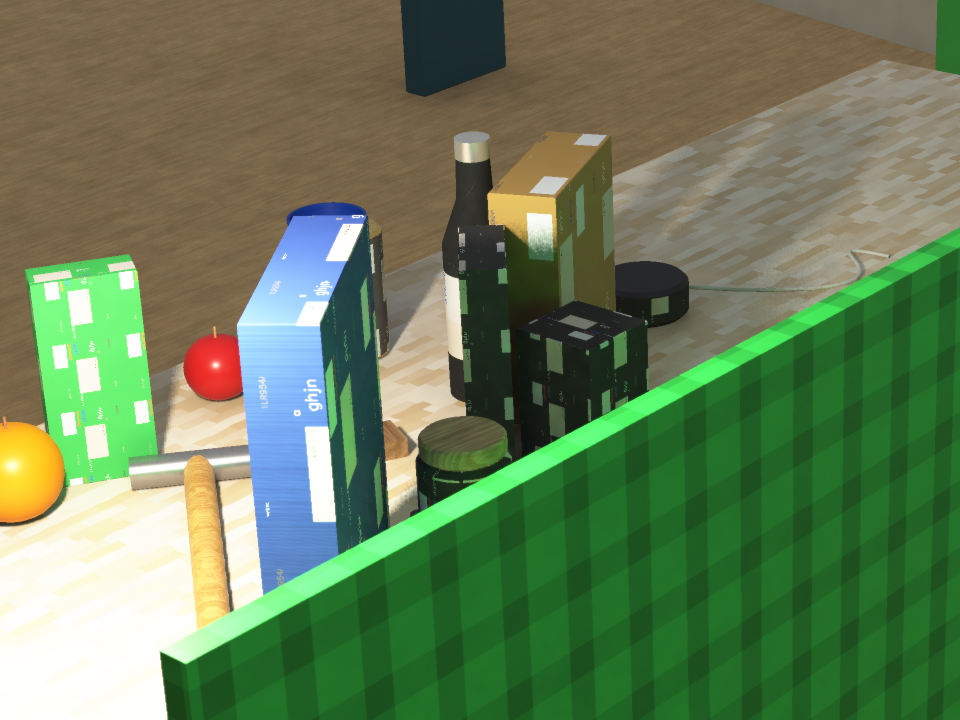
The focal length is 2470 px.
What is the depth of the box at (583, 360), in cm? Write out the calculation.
Physical size: about 11.4 cm
Edges: (519, 393), (646, 330)
Size in pixels = sqrt((646 - 519)^2 + (393 - 330)^2) = 142 px
Distance from the camera = focal length * physical size / size in pixels = 2470 * 11.4 / 142 = 198.3 cm
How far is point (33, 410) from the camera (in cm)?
407.0
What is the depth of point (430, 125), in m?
5.314
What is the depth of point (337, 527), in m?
1.616
